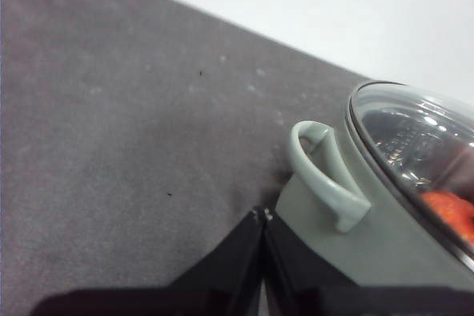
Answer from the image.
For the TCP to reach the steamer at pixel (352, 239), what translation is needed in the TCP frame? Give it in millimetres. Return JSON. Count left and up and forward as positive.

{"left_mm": -50, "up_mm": -47, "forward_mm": 54}

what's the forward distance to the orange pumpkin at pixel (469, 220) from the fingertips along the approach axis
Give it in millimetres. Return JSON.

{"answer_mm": 130}

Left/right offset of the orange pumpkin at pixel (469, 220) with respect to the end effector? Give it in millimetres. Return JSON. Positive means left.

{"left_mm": -161}

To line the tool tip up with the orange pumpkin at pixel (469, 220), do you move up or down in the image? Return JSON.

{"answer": "down"}

